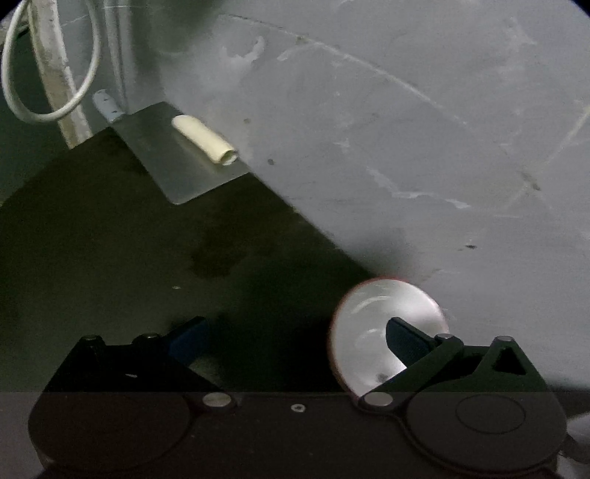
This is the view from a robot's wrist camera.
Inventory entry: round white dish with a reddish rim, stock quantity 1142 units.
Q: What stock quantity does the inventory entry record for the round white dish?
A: The inventory entry records a stock quantity of 1142 units.
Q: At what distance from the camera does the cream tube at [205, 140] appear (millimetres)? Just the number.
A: 245
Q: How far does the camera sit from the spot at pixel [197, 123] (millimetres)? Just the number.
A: 252
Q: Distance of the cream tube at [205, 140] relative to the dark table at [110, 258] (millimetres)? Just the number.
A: 143
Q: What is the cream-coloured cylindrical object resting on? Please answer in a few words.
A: A flat grey sheet
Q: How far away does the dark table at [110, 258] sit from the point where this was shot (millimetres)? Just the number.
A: 190
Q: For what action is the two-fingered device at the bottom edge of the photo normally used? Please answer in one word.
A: Gripping
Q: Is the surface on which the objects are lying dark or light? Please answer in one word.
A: Dark
